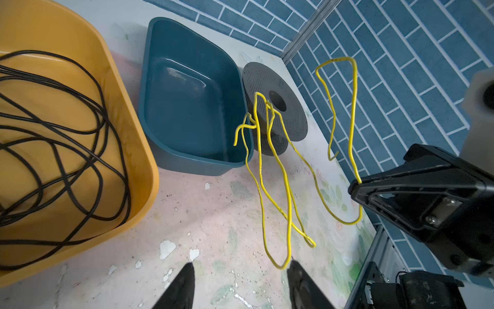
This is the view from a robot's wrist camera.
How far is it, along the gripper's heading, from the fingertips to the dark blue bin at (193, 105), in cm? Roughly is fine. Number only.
28
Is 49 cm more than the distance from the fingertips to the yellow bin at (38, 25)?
yes
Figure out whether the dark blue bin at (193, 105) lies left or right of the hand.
left
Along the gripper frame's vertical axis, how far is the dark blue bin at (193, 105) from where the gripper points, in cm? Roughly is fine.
up: 4
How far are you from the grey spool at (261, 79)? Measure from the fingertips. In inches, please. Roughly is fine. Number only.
15
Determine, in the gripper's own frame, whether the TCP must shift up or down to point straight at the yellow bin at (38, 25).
up
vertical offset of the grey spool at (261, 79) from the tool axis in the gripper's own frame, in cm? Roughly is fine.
up: 8
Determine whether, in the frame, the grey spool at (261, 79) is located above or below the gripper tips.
above
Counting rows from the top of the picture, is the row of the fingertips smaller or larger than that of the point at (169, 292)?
smaller
